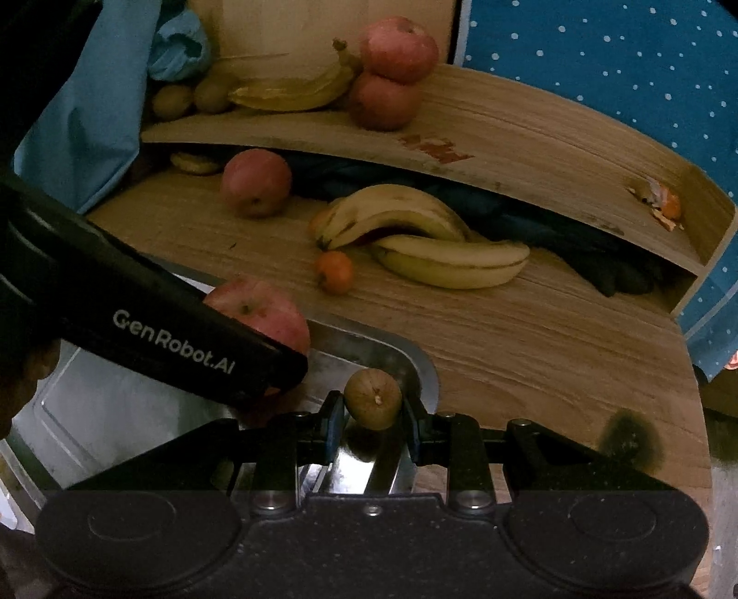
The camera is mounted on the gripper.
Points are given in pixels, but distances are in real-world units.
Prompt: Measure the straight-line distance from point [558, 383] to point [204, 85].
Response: 47.4 cm

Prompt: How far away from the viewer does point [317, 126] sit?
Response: 29.9 cm

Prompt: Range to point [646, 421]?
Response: 18.5 cm

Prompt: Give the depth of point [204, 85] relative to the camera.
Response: 31.0 cm

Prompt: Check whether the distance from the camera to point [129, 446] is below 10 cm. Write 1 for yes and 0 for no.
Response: 0

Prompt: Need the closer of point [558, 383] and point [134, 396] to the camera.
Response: point [134, 396]

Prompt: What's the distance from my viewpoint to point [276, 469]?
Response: 6.7 cm

